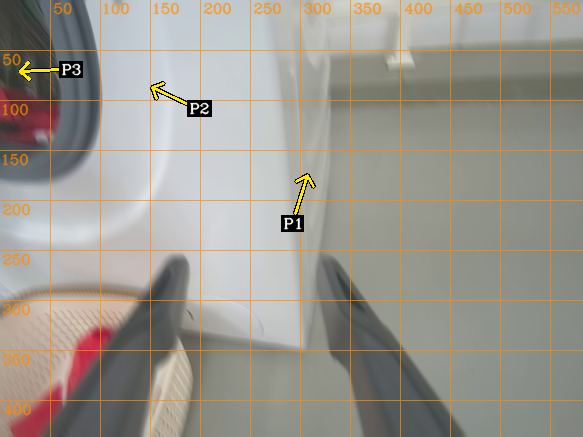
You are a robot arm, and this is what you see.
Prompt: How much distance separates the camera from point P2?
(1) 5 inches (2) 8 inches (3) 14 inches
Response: (2)

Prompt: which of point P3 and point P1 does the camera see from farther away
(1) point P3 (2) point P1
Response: (1)

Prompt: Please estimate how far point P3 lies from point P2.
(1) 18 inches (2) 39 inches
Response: (1)

